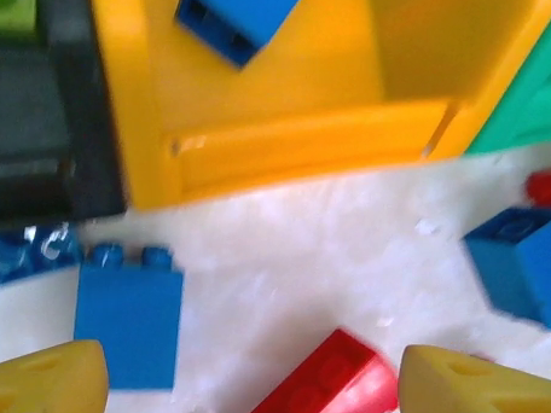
> For the quickest grab of the blue brick seen at (129, 304), should the gripper parked at the left or right edge of the picture be used?
A: right
B: left
B
> After flipping this image so top swaps with bottom, is the orange bin seen at (430, 1) on the right or left?
A: right
B: left
A
> Should a rope on the blue brick seen at (129, 304) be pulled rightwards to centre it in the frame?
A: no
B: yes
B
